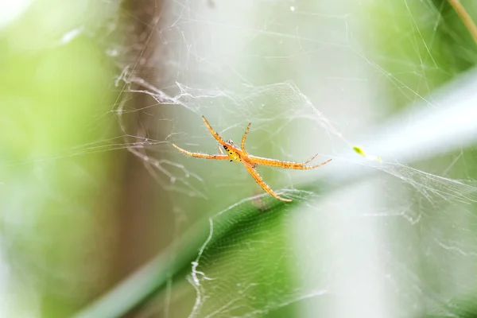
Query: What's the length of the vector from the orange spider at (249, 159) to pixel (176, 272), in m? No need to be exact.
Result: About 0.03 meters
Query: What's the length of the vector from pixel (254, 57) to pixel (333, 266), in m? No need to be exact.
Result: About 0.05 meters
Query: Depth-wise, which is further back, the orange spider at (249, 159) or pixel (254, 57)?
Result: Pixel (254, 57)
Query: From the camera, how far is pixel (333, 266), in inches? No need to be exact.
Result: About 5 inches
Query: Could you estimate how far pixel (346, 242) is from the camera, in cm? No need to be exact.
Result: About 12 centimeters
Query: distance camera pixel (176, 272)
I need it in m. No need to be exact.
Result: About 0.08 meters
